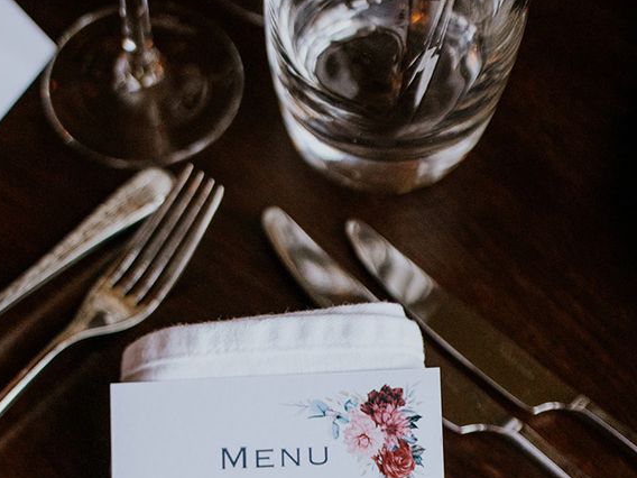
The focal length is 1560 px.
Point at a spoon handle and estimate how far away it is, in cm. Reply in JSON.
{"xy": [61, 255], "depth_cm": 52.9}
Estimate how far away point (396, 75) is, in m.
0.526
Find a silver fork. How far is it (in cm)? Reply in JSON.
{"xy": [92, 320], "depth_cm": 51.8}
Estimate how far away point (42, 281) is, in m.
0.527
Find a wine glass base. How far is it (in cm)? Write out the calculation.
Position in the image: (147, 108)
Edges: (42, 99), (241, 81)
Size in the image = √((241 - 42)² + (99 - 81)²) = 200 px
True size ≈ 7.2 cm
Depth = focal length · true size / size in the image = 1560 · 7.2 / 200 = 56.2 cm
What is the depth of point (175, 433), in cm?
48.2
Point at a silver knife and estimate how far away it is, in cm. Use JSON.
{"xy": [454, 383], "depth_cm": 50.4}
